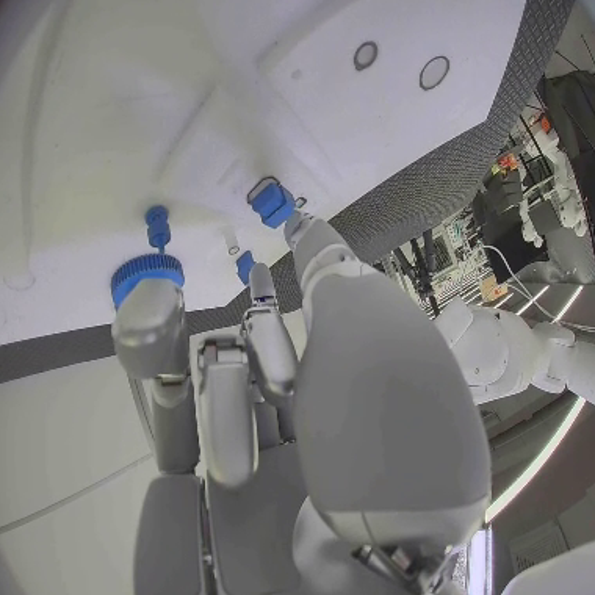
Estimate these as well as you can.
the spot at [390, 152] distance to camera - 15.2 centimetres.
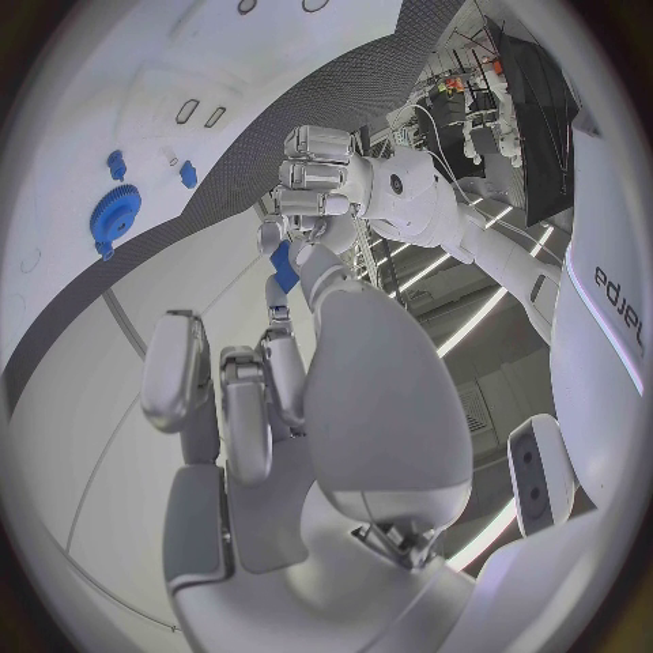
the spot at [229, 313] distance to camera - 108.2 centimetres.
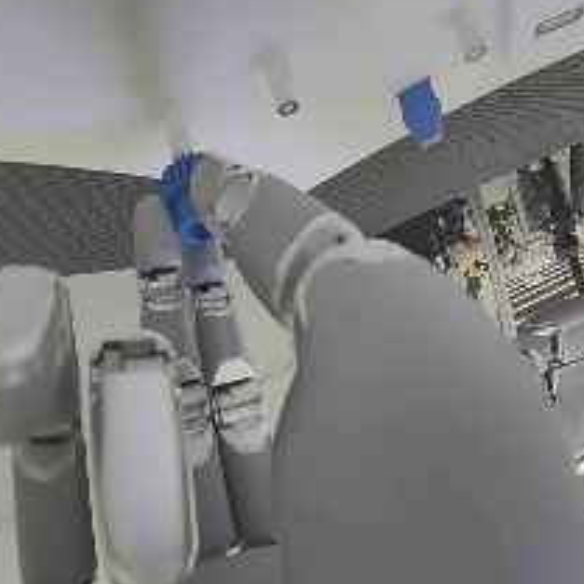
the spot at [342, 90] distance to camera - 16.6 centimetres.
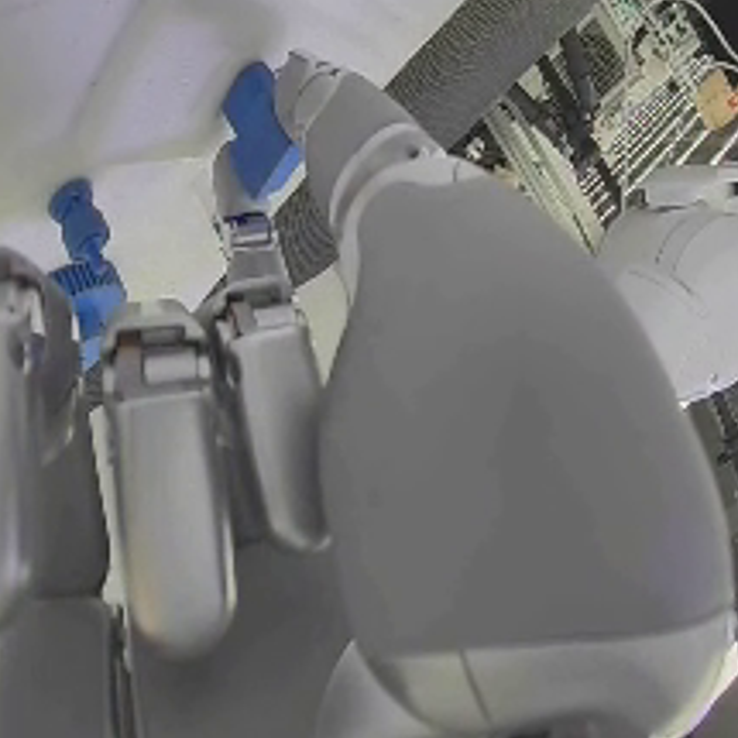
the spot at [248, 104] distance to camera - 12.0 centimetres.
